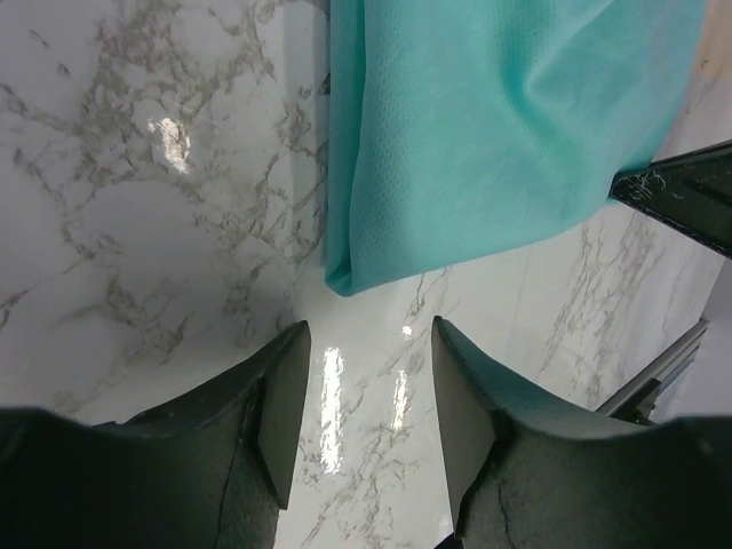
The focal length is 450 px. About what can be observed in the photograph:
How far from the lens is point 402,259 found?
5.87 inches

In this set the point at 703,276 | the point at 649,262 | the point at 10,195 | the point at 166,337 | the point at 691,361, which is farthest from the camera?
the point at 691,361

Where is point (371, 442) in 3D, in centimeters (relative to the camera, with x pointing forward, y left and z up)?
(20.4, 0.0, -7.5)

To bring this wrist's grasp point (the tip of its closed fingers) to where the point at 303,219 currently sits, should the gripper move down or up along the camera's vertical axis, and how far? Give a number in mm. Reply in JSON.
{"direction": "up", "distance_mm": 36}

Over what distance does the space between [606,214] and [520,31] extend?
17.6 centimetres

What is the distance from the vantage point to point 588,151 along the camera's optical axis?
0.619 feet

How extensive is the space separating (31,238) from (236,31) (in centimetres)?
6.5

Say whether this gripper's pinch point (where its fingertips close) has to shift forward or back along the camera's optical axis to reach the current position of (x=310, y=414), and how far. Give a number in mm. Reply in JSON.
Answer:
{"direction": "forward", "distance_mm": 21}

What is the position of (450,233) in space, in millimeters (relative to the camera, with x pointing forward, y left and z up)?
(159, -28, 15)

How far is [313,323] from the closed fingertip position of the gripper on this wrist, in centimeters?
1.9

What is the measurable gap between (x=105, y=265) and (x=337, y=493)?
5.80 inches

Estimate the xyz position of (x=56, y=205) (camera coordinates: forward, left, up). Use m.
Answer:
(0.094, 0.067, 0.015)

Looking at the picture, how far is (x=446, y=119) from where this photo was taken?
0.140 metres

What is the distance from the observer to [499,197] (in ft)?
0.556

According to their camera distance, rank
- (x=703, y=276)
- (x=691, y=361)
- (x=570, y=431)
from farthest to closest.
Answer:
(x=691, y=361) > (x=703, y=276) > (x=570, y=431)

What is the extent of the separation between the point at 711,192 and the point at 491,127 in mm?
156

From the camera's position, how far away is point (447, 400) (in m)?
0.117

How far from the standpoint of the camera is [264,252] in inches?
5.19

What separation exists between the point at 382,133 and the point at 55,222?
3.30 inches

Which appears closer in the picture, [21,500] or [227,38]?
[21,500]

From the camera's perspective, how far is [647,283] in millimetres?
400

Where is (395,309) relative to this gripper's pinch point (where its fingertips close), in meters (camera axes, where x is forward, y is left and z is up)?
(0.031, -0.011, 0.005)

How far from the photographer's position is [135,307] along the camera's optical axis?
0.370ft

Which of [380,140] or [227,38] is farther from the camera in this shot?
[380,140]

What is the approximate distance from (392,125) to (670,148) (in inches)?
11.07

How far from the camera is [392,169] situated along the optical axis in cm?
13.3

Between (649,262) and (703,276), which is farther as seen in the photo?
(703,276)
